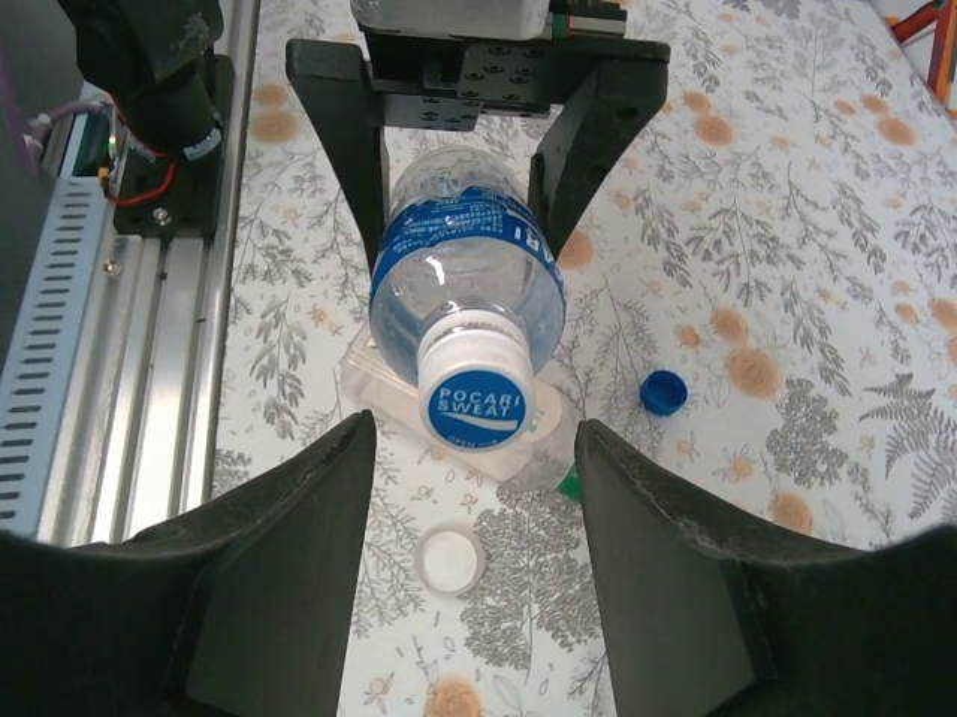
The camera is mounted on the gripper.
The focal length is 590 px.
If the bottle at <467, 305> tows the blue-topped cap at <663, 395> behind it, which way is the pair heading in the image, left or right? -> left
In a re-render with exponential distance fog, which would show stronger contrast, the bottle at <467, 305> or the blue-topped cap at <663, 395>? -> the bottle
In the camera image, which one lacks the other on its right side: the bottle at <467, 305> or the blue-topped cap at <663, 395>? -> the blue-topped cap
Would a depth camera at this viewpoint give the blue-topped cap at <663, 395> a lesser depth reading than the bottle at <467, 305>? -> no
